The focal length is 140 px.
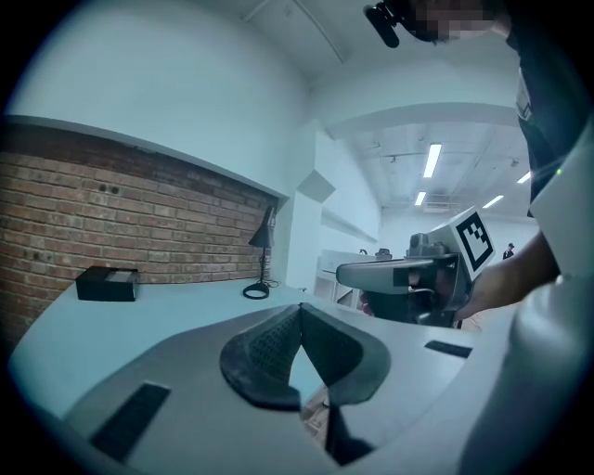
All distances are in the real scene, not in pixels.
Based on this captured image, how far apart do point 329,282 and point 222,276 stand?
1.688 metres

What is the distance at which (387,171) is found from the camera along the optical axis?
3.099m

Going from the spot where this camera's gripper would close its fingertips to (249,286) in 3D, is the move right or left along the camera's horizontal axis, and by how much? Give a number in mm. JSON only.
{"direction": "left", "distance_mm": 304}

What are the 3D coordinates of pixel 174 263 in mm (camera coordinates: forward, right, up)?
(610, -675, -150)

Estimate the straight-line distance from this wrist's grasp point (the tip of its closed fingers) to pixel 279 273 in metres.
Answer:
1.023

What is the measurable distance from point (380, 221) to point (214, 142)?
5754 mm

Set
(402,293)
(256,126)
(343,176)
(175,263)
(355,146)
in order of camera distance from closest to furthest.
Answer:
(402,293)
(175,263)
(256,126)
(343,176)
(355,146)

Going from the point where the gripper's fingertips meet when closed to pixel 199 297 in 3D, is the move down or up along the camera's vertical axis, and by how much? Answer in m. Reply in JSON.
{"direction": "down", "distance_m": 0.239}

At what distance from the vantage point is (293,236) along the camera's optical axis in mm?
1092

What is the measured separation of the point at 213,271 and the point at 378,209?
5131 mm

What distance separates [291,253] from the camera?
1085 mm

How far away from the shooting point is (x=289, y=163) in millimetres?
1080

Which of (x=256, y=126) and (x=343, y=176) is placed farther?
(x=343, y=176)

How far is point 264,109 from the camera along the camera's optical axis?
2.710 ft

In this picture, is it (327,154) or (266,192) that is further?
(327,154)

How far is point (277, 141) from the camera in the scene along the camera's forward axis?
0.965 metres

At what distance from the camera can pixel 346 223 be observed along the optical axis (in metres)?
2.260

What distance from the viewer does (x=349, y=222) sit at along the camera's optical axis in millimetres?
2186

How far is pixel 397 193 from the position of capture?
4.141 metres

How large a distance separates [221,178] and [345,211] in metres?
1.735

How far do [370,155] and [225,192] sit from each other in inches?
121.52

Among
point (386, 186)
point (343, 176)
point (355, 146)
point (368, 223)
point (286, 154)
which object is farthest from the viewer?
point (386, 186)

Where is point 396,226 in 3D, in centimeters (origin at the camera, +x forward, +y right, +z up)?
(467.9, 367.7, 32.8)

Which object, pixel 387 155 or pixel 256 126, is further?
pixel 387 155

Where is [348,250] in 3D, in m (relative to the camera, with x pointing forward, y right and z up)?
(2.756, 1.001, -0.296)

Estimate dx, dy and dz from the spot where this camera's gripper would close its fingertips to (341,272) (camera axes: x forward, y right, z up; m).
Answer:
(0.045, 0.040, 0.011)

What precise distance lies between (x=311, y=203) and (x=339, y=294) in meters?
1.953
